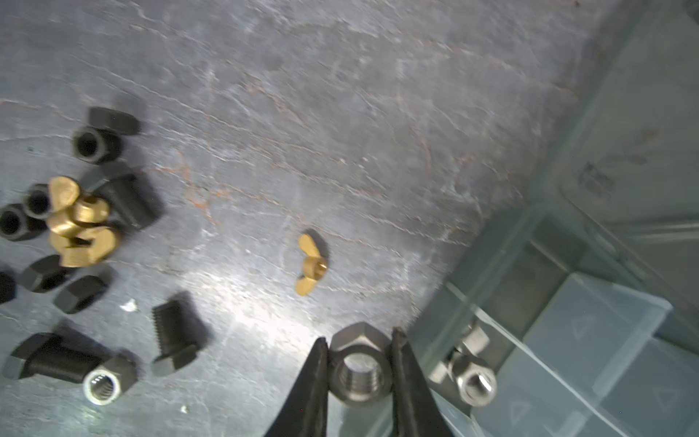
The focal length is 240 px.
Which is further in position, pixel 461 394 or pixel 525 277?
pixel 525 277

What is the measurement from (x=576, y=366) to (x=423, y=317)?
8.6 centimetres

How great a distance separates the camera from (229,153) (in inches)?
6.76

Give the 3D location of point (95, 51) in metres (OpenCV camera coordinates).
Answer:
(-0.176, -0.102, 0.167)

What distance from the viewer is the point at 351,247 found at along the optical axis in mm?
177

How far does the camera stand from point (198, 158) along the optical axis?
0.563ft

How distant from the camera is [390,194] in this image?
17.5 centimetres

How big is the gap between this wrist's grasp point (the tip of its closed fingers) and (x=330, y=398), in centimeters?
11.8

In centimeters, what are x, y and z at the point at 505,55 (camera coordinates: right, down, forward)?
(10.6, -10.2, 17.3)

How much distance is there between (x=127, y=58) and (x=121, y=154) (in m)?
0.061

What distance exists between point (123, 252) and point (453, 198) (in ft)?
0.778

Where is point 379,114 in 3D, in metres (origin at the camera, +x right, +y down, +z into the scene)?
(0.018, -0.064, 0.172)

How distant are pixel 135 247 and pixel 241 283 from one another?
0.078 meters

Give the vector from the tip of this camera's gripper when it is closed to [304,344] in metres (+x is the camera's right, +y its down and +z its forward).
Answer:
(-0.041, 0.039, 0.085)

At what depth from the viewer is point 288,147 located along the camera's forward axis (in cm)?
17.2

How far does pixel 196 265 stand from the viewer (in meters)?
0.175

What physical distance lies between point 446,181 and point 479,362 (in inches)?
4.47

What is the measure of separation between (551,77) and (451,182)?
9.9cm

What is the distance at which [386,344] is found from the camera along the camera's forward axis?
0.298 feet

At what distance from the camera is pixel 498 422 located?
6.26 inches

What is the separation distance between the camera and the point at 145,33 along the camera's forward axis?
0.167 metres

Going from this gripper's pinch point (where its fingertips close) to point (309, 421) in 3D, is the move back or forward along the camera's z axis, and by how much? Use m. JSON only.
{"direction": "back", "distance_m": 0.032}

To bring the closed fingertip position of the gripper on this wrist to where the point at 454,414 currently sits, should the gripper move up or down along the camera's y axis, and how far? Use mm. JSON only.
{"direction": "down", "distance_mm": 81}
